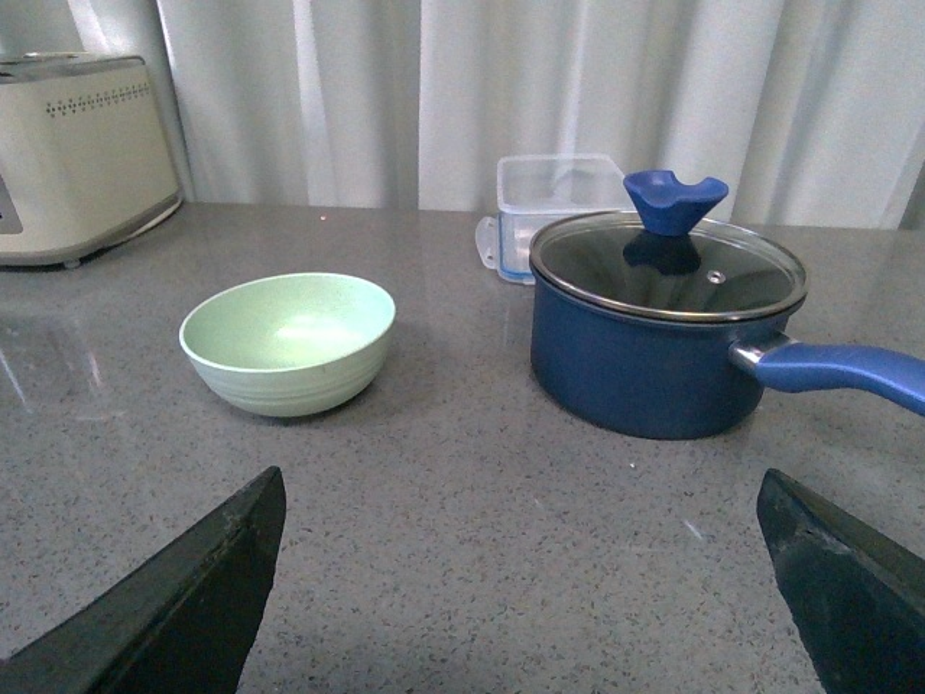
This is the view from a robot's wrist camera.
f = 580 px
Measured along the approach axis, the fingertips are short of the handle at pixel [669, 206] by 25 cm.
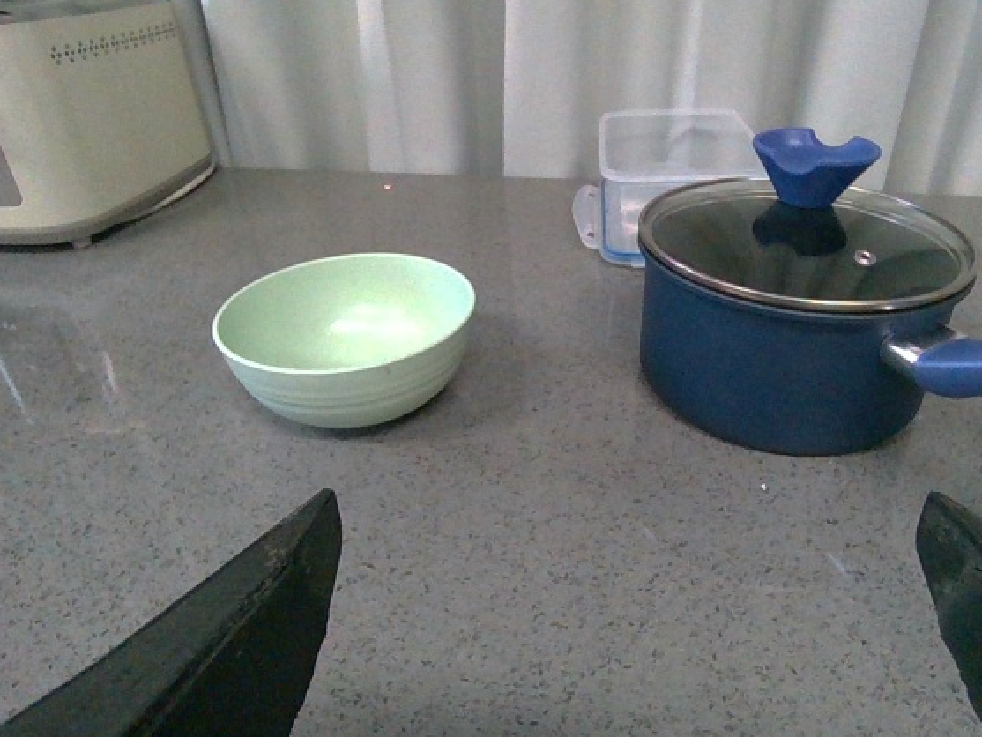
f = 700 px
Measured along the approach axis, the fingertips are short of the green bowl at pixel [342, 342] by 29 cm.
